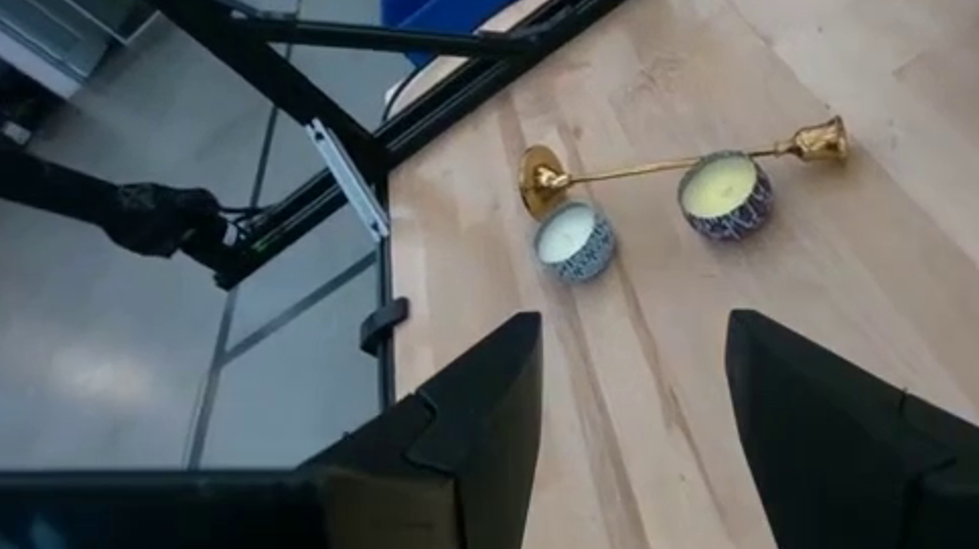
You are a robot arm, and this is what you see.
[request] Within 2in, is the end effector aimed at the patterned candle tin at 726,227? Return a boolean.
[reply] False
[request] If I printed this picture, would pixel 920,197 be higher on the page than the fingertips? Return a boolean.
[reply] True.
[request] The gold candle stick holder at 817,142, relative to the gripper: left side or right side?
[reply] Right.
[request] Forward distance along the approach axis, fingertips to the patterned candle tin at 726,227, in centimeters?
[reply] 31.7cm.
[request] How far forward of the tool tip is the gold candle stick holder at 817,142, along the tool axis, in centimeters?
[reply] 33.1cm.
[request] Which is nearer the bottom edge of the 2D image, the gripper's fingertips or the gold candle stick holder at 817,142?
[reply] The gripper's fingertips.
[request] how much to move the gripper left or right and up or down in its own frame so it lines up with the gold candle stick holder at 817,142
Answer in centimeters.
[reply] Right by 15.3cm, down by 4.5cm.
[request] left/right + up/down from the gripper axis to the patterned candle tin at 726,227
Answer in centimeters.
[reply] Right by 9.3cm, down by 10.1cm.
